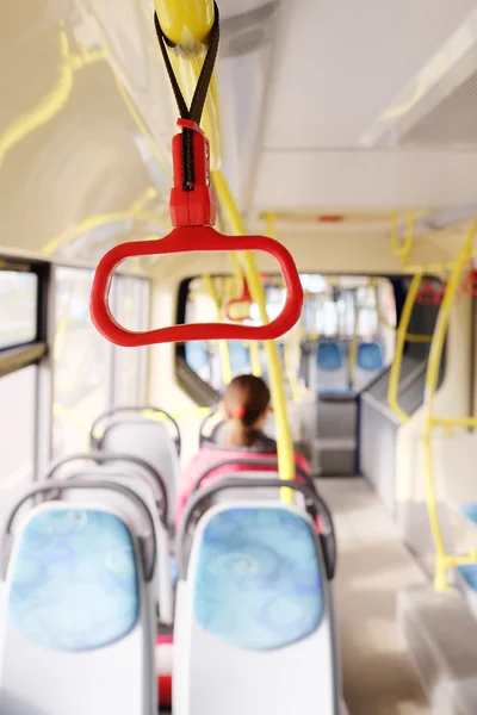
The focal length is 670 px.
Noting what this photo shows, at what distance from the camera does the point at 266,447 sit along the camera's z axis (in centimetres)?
299

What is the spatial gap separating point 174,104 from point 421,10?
0.79m

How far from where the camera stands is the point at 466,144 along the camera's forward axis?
2.48 metres

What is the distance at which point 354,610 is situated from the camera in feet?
13.2

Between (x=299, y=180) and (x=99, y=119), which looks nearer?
(x=99, y=119)

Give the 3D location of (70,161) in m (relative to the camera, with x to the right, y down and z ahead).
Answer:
(-0.55, -0.64, 2.18)

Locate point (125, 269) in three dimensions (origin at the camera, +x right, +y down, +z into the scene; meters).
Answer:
(-0.81, -0.63, 4.78)

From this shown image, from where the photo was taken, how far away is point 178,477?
162 inches

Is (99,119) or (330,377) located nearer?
(99,119)

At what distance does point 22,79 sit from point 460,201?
326 cm

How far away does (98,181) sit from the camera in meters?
2.62

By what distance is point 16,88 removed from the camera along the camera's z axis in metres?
1.50

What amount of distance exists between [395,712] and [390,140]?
2.45m

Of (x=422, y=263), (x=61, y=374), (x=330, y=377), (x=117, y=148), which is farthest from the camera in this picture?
(x=330, y=377)

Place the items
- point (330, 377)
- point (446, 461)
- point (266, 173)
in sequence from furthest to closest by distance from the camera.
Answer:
point (330, 377) > point (446, 461) > point (266, 173)

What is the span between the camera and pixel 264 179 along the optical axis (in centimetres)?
338

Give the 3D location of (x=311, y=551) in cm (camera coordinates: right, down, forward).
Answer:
(21, 57, 195)

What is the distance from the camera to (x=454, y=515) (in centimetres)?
449

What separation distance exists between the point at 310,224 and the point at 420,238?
1048 mm

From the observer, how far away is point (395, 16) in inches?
55.4

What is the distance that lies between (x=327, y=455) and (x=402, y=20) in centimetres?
605

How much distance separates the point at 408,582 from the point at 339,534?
0.97 meters

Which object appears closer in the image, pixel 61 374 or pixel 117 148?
pixel 117 148
